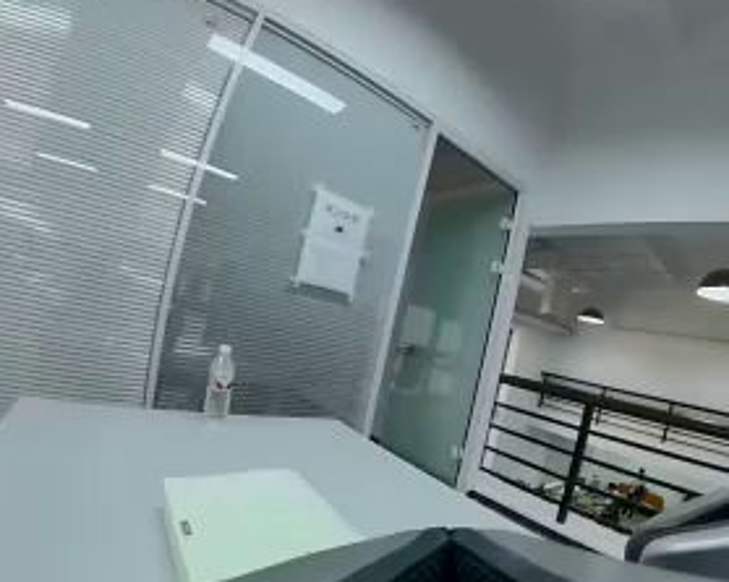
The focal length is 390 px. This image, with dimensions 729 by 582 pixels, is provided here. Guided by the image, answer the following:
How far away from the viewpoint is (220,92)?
162.7 centimetres

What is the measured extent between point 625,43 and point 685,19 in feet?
1.536

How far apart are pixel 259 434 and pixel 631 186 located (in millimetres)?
2497

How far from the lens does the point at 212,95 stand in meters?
1.613

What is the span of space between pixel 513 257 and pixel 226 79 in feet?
6.715

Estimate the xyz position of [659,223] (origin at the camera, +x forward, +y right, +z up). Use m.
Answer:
(1.938, 1.728, 0.461)

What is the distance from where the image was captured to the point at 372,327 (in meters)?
2.078

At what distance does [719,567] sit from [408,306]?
2.247 m

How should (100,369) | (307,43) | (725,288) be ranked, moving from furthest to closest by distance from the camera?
(725,288), (307,43), (100,369)

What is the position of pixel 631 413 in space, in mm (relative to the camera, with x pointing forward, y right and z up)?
(1952, 1601, -730)

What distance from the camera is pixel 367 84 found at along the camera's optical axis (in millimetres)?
1993

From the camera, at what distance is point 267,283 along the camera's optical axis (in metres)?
1.783

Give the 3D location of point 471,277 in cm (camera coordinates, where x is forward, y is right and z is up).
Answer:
(257.4, 71.0, 9.6)

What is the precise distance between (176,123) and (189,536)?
5.158ft

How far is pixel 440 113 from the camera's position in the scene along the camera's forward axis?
7.448 feet

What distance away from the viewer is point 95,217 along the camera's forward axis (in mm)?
1408

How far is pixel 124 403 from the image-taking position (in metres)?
1.460

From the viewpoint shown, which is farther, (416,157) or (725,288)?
(725,288)

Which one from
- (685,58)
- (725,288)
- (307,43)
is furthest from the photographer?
(725,288)

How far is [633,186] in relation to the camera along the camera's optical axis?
2120 mm

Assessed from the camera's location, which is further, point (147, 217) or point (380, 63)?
point (380, 63)

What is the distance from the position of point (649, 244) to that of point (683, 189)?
1.968 metres

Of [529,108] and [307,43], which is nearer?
[307,43]
